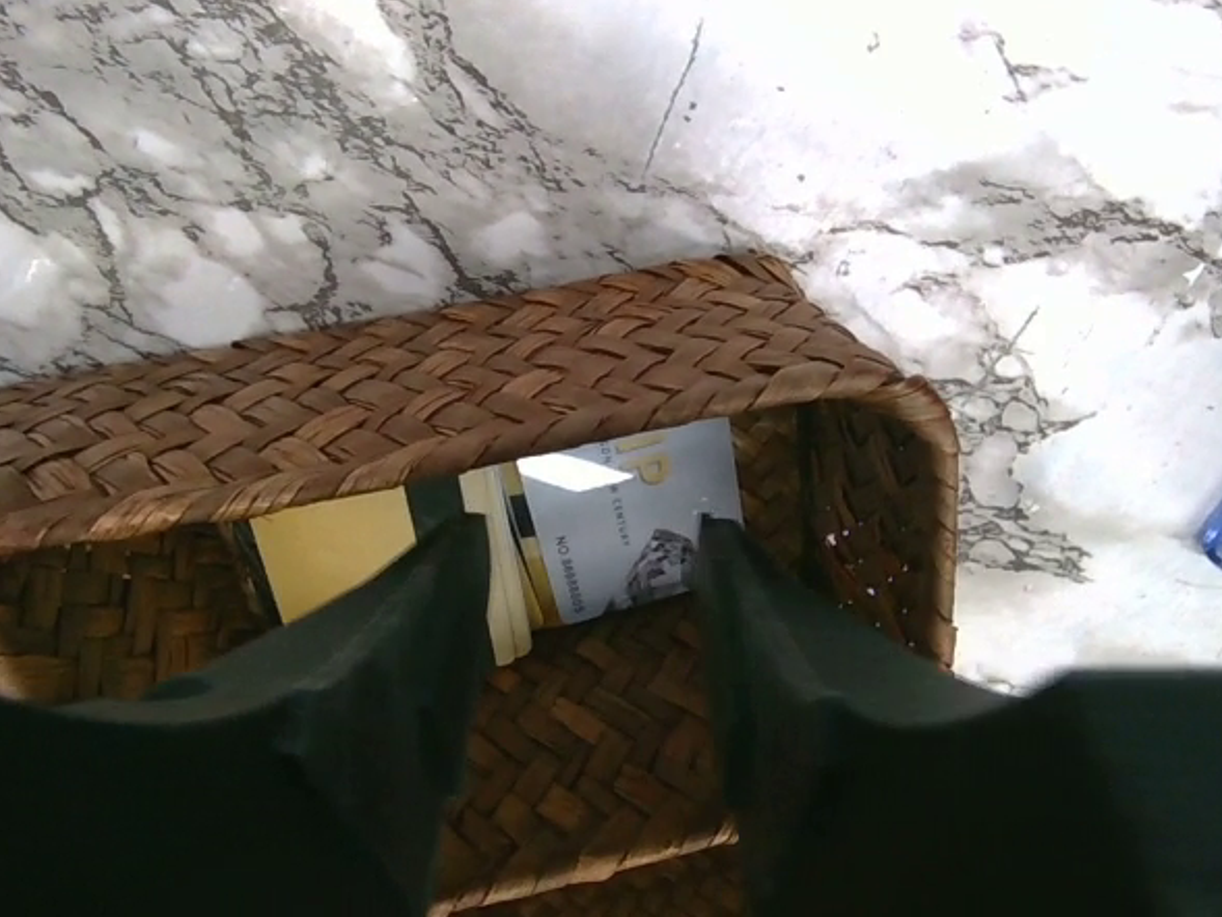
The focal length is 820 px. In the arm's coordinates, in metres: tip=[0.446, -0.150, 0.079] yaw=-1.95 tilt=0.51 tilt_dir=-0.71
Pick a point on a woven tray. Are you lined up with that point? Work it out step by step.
Woven tray: pixel (98, 584)
Spot straight below the gripper: (559, 419)
Gap right in the image ≈ -0.090 m
Gap up in the image ≈ -0.008 m
Image right, in the arm's axes = (cos(yaw), sin(yaw)) = (cos(-1.95), sin(-1.95)) = (-0.370, -0.929)
Image up, in the arm's axes = (-sin(yaw), cos(yaw)) = (0.929, -0.370)
Move = gap right × image right + gap up × image up = -0.090 × (-0.370, -0.929) + (-0.008) × (0.929, -0.370) = (0.026, 0.087) m
New position = tip + move = (0.446, -0.150) + (0.026, 0.087) = (0.472, -0.063) m
Length of the move = √(0.026² + 0.087²) = 0.091 m
Lined up (within 0.02 m)? 0.091 ≥ 0.02, so no
